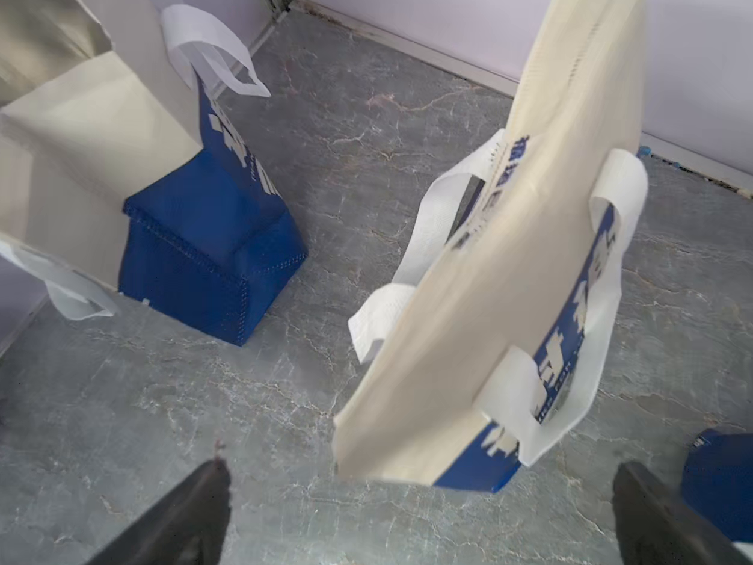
- Sideways and up-down adjustment to point the claw at the open bag at x=86, y=156, in centimeters? Roughly is fine.
- 18 cm left and 4 cm up
- From the tips of the fingers, how far forward along the approach axis is the open bag at x=86, y=156, in centimeters? Roughly is fine.
- 15 cm
